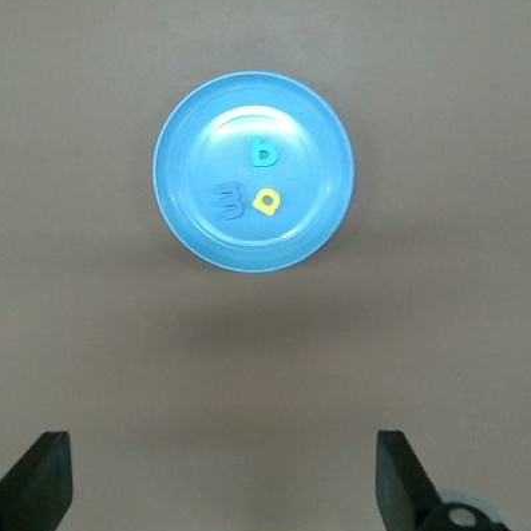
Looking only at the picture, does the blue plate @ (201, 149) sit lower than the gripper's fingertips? No
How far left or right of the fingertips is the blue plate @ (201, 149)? Left 4.8 cm
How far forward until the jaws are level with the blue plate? 37.0 cm
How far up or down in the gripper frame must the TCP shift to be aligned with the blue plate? Up 12.8 cm
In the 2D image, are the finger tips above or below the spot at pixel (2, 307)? Below
